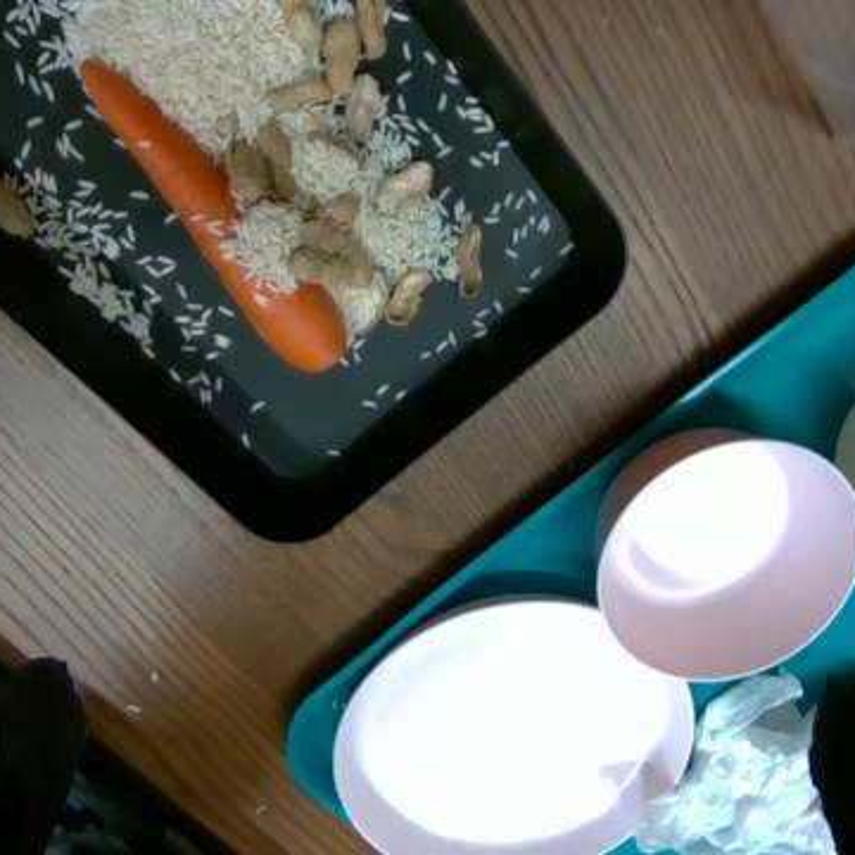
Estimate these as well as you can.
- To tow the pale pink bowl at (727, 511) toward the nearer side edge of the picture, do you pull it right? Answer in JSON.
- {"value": "yes"}
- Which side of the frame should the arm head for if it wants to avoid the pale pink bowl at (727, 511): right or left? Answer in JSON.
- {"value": "left"}
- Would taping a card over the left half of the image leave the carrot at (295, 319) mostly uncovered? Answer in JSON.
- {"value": "no"}
